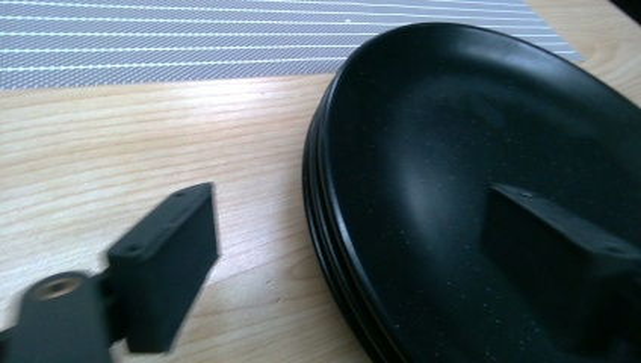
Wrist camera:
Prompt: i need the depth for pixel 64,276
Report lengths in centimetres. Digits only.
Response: 6

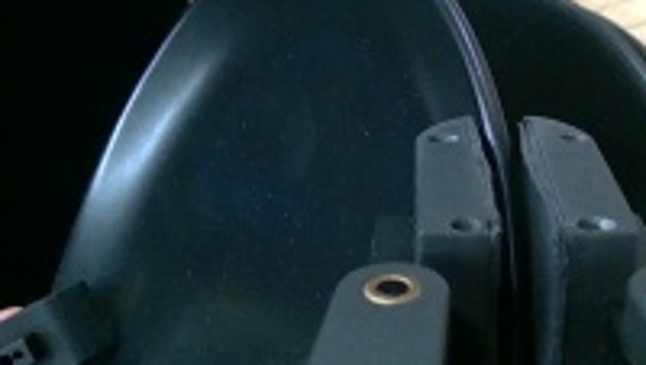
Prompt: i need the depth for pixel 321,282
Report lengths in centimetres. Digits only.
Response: 18

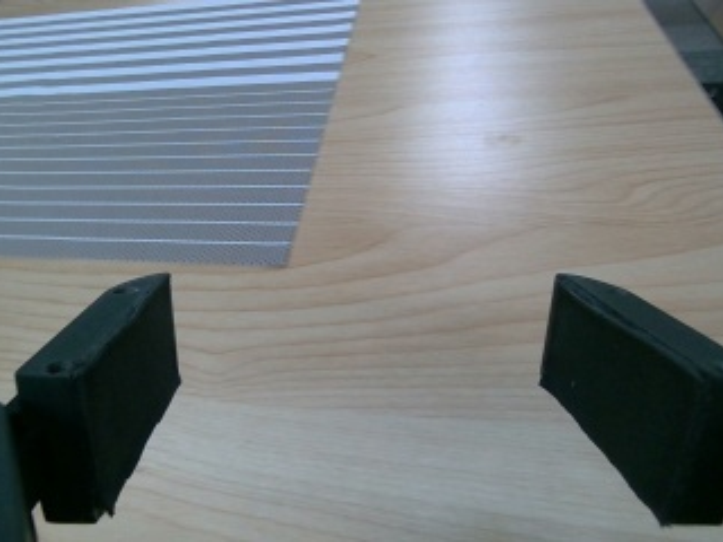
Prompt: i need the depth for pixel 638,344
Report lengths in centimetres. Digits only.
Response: 7

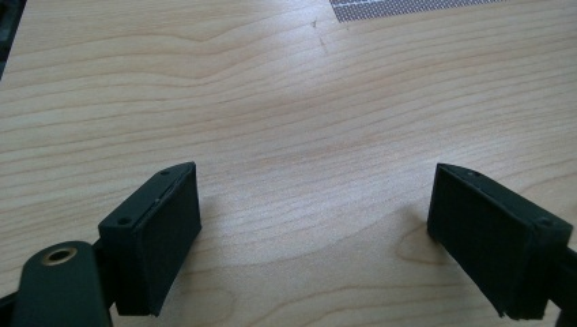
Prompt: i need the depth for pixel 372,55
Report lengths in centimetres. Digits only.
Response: 14

